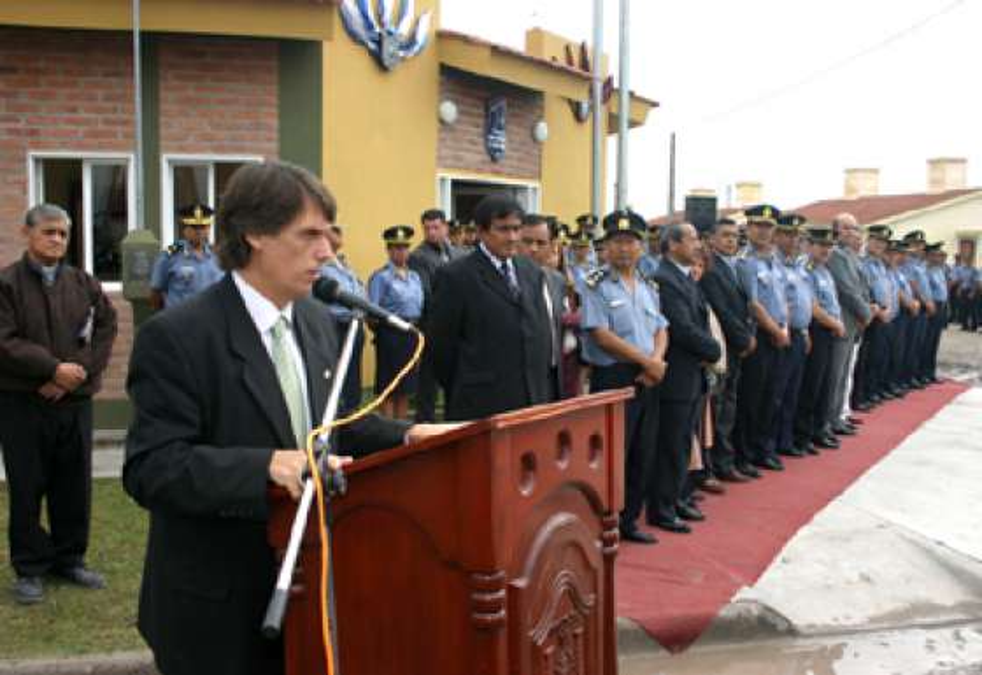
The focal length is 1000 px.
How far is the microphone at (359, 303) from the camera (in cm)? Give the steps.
Opposite edges: (317, 278), (413, 333)
Actual size across the view ≈ 27.2 cm
Size in pixels = √((413 - 317)² + (333 - 278)²) = 111 px
Depth = focal length · actual size / size in pixels = 1000 · 27.2 / 111 = 245.0 cm
